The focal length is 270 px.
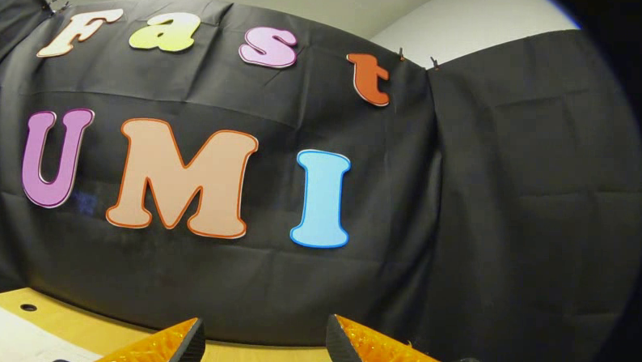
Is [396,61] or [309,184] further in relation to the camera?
[396,61]

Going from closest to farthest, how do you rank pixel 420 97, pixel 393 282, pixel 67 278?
pixel 67 278 → pixel 393 282 → pixel 420 97

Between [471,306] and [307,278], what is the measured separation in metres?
0.59

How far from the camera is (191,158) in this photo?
1.887 feet

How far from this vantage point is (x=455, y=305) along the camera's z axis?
0.72m

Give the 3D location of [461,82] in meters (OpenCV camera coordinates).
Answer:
(0.653, -0.510, 0.970)

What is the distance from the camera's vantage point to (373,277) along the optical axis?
72.9 centimetres

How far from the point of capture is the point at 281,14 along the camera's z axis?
0.83 meters

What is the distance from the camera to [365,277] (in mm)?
710

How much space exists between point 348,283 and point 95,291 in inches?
28.15

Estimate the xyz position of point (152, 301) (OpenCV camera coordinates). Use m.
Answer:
(-0.420, 0.347, 0.491)

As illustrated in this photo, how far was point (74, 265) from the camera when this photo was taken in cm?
40.6

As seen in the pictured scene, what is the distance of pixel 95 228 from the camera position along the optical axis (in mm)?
443

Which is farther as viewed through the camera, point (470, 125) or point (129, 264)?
point (470, 125)

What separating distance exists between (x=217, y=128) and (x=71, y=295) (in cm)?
68.6

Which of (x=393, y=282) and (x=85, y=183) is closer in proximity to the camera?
(x=85, y=183)

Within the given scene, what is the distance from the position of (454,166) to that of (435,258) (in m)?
0.40

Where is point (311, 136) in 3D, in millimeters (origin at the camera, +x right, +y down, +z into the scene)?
(-23, -144, 734)

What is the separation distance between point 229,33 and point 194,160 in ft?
1.75

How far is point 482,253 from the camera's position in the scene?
724 millimetres

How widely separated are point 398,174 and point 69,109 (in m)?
1.02

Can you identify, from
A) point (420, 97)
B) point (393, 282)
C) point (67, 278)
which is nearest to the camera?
point (67, 278)

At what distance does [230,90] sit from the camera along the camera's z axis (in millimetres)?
654
